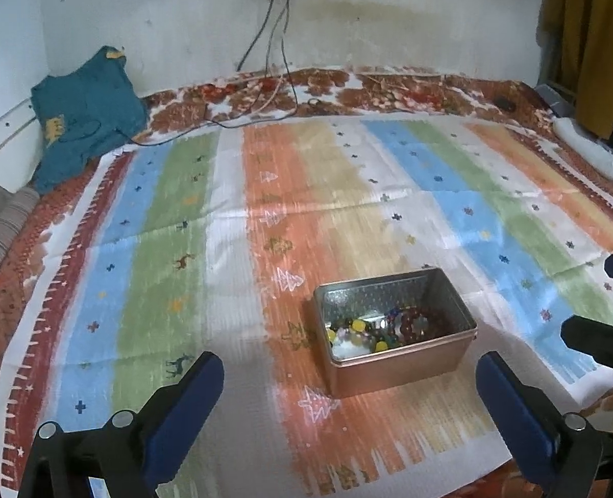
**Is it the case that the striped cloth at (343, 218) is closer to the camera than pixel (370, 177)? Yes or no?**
yes

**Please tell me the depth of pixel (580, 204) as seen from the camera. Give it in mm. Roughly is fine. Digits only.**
543

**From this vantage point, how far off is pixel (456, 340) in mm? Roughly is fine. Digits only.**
247

